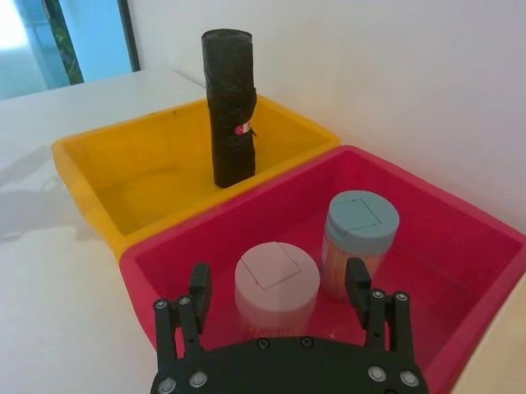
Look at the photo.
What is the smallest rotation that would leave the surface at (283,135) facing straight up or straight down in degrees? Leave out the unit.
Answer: 82
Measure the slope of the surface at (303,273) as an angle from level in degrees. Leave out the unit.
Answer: 1
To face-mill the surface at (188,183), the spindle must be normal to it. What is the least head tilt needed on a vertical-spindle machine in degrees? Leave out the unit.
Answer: 1
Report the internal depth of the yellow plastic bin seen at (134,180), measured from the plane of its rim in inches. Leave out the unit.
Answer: 2.8
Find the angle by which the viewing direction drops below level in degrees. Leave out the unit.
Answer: 41
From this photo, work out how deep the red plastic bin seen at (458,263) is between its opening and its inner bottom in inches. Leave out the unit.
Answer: 2.9
